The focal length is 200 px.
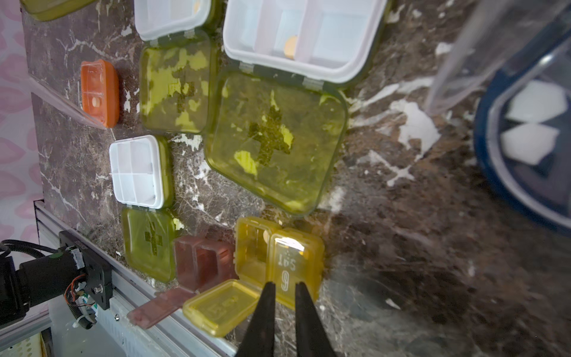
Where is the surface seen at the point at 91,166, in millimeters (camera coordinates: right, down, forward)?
(-289, -18, 301)

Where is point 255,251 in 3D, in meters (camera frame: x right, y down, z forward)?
(-0.019, 0.046, 0.137)

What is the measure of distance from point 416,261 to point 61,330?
2.523 ft

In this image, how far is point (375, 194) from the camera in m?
0.109

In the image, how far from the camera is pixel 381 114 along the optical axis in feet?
0.340

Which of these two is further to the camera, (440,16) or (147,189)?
(147,189)

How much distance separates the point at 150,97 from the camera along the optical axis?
0.201 m

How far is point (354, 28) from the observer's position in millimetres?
98

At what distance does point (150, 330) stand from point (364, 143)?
32.9cm

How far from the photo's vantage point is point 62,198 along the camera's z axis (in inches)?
15.36

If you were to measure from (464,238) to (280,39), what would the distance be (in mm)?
137

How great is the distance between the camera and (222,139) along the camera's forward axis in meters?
0.160

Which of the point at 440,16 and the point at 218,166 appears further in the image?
the point at 218,166

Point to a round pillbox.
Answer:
(525, 139)

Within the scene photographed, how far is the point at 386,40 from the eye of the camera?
3.89 inches

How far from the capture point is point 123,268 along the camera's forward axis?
0.930 feet

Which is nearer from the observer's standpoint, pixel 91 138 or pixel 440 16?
pixel 440 16

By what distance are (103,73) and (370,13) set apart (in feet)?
0.887
